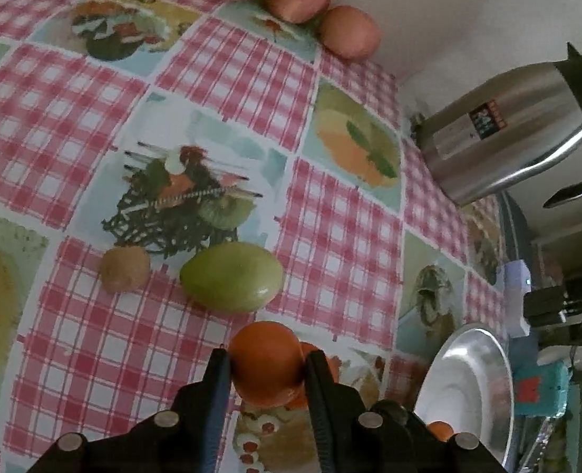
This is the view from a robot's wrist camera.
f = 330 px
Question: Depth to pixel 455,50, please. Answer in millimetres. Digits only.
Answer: 348

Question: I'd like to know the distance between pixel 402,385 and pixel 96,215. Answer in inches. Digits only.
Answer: 9.9

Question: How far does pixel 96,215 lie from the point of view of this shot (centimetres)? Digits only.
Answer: 15.4

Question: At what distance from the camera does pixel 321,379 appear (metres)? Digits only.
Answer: 0.096

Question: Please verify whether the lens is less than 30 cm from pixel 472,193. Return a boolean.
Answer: False

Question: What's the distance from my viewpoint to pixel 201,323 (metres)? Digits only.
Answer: 0.168

